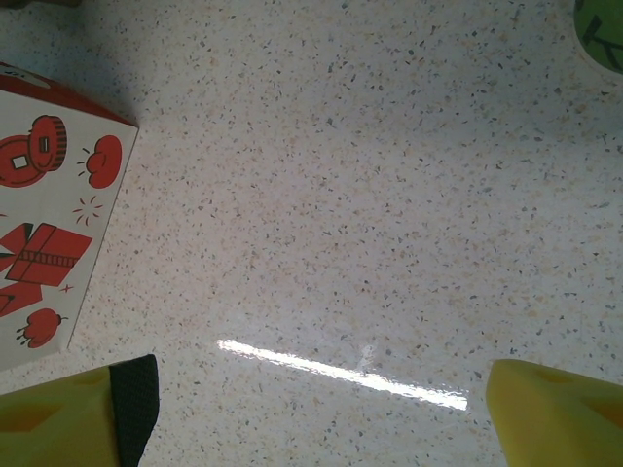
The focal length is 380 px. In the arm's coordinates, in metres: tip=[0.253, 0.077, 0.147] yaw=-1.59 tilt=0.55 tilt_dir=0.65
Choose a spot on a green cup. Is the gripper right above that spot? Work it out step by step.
Green cup: at (602, 24)
Where the gripper would land: (401, 287)
Gap right in the image ~ 0.085 m
Gap up in the image ~ 0.116 m
Image right, in the arm's axes = (cos(yaw), sin(yaw)) = (cos(-1.59), sin(-1.59)) = (-0.019, -1.000)
Image up, in the arm's axes = (-sin(yaw), cos(yaw)) = (1.000, -0.019)
Move = gap right * image right + gap up * image up = 0.085 * (-0.019, -1.000) + 0.116 * (1.000, -0.019) = (0.114, -0.087) m
New position = tip + move = (0.253, 0.077) + (0.114, -0.087) = (0.367, -0.010) m
Length of the move = sqrt(0.114**2 + (-0.087)**2) = 0.143 m
Lined up (within 0.02 m)? 0.143 >= 0.02, so no
